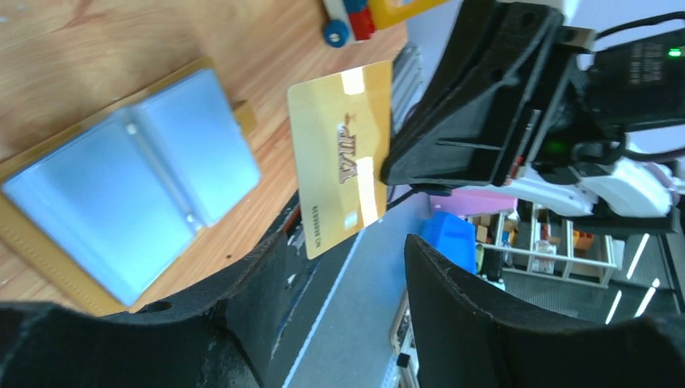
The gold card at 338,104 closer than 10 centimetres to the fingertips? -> yes
